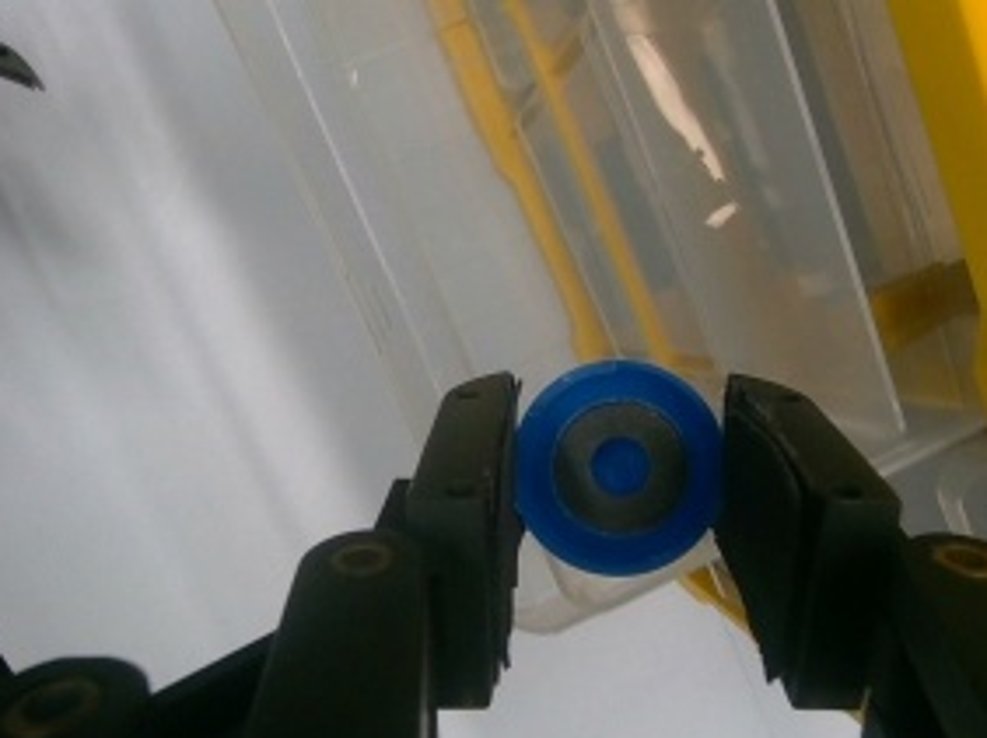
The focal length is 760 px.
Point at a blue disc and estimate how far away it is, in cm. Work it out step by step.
Pixel: (617, 428)
Endpoints: (617, 362), (617, 575)
Apparent size = 575 − 362 = 213 px
Actual size ≈ 2.5 cm
Depth = focal length × actual size ÷ apparent size = 760 × 2.5 ÷ 213 = 8.9 cm
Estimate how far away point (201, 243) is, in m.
0.373
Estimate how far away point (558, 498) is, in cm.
9.0
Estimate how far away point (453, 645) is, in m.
0.078
